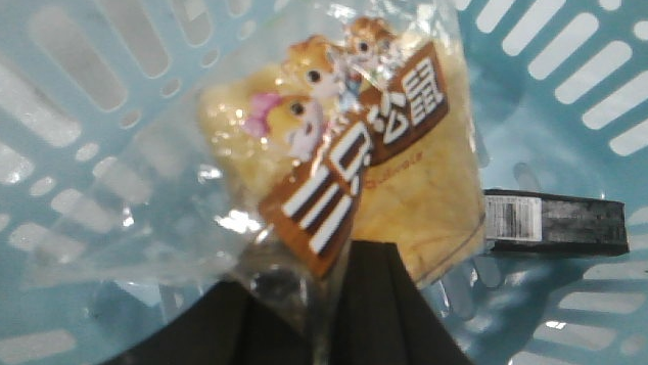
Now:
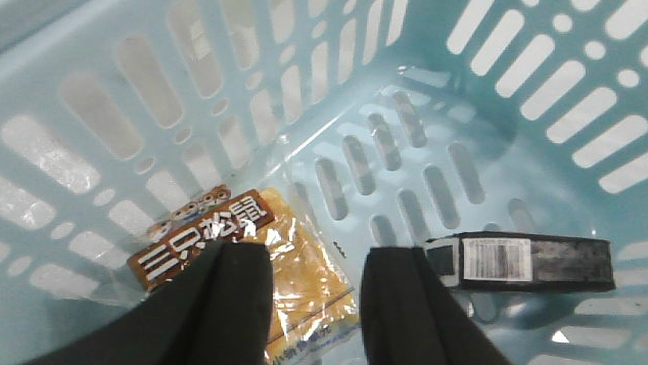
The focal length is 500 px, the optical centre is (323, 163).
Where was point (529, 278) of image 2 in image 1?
[539, 238]
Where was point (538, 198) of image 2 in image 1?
[544, 162]
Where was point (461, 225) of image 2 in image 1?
hidden
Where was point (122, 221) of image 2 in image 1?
[107, 180]
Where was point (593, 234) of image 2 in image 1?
[603, 197]
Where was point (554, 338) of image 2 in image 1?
[562, 305]
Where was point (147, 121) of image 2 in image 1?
[131, 69]
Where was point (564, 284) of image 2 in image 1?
[573, 247]
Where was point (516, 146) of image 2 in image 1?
[523, 108]
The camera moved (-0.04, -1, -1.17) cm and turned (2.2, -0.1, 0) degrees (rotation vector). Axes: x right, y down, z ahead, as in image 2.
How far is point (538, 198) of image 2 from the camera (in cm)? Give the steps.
Match in image 1: (544, 162)
Lens distortion: small
Without the rotation = (544, 162) rotated by (-2.2, 0.1, 0) degrees = (545, 181)
Parallax in y = 181 - 198 = -17 px
Pixels from centre = 181 - 163 = 18 px
Depth = (focal length · move down - pixels from centre · move ahead) / parallax = (500 · (-1) - 18 · (-1.17)) / (-17) = (-500 - (-21.06)) / (-17) = -478.94 / (-17) = 28.2 cm
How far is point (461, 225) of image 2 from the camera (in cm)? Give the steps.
Match in image 1: hidden, so can't triangulate
Estimated depth ≈ 28.6 cm
